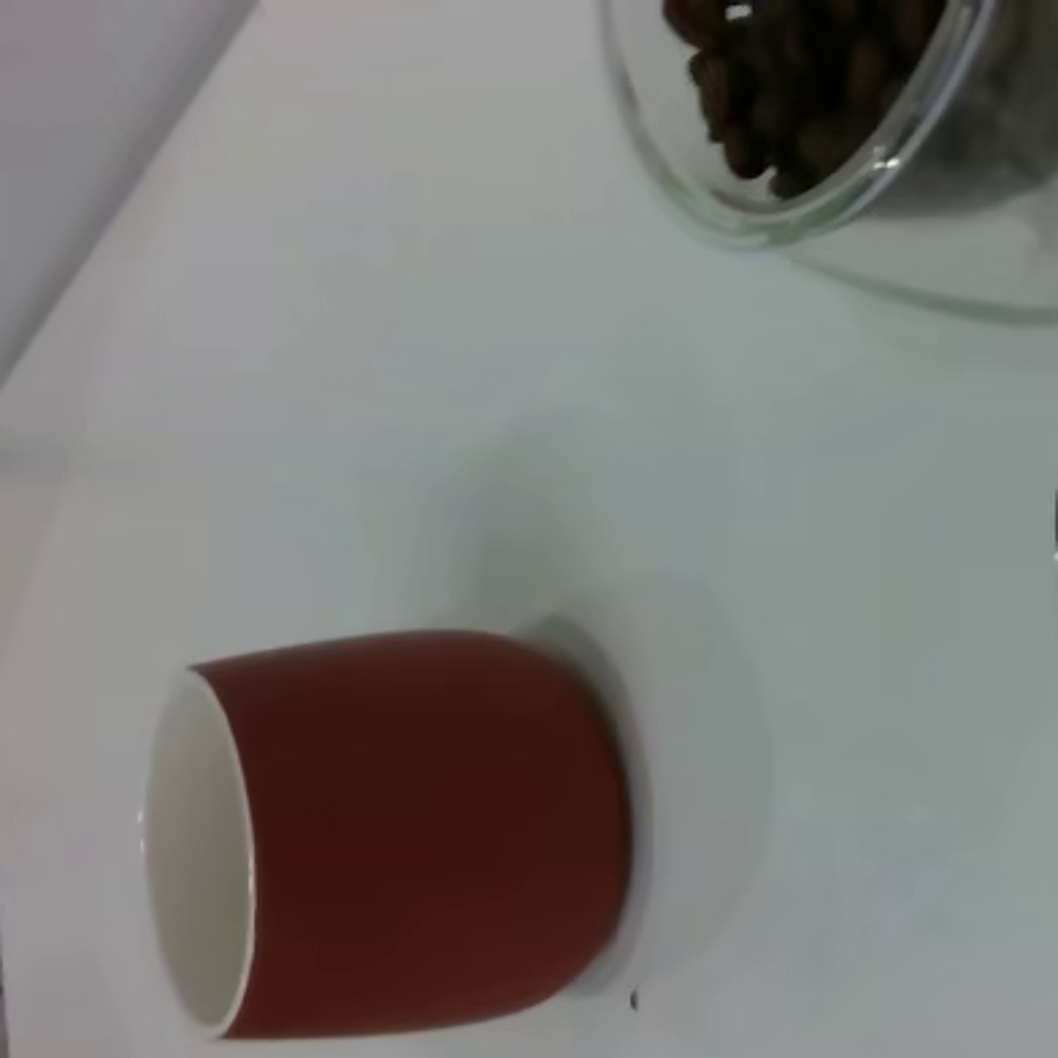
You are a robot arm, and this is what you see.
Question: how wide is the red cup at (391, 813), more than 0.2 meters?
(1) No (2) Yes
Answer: 1

